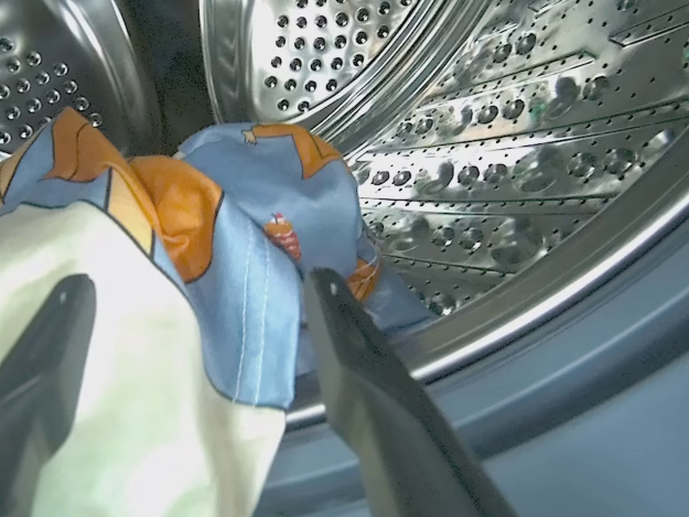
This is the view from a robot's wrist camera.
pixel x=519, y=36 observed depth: 13 in.
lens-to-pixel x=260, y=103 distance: 15 in.
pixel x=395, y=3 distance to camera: 15 in.
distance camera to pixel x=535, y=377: 6 in.
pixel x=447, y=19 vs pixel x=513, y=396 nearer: Pixel x=513, y=396.
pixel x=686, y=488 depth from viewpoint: 5 in.
